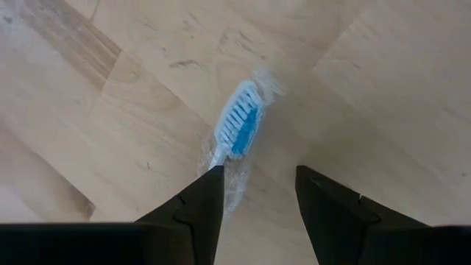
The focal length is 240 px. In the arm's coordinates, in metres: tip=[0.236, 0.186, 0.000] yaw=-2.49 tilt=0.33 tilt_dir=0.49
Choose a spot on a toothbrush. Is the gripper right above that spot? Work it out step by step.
Toothbrush: at (238, 129)
Where the gripper would land: (259, 174)
Offset right in the picture ~ -0.008 m
Offset up in the picture ~ 0.022 m
Picture right, in the arm's axes = (cos(yaw), sin(yaw)) = (cos(-2.49), sin(-2.49)) = (-0.795, -0.606)
Picture up, in the arm's axes = (-sin(yaw), cos(yaw)) = (0.606, -0.795)
Move = offset right * picture right + offset up * picture up = -0.008 * (-0.795, -0.606) + 0.022 * (0.606, -0.795) = (0.020, -0.013) m
New position = tip + move = (0.236, 0.186) + (0.020, -0.013) = (0.256, 0.173) m
Distance to move = sqrt(0.020**2 + (-0.013)**2) = 0.024 m
Lined up (within 0.02 m)? 0.024 >= 0.02, so no
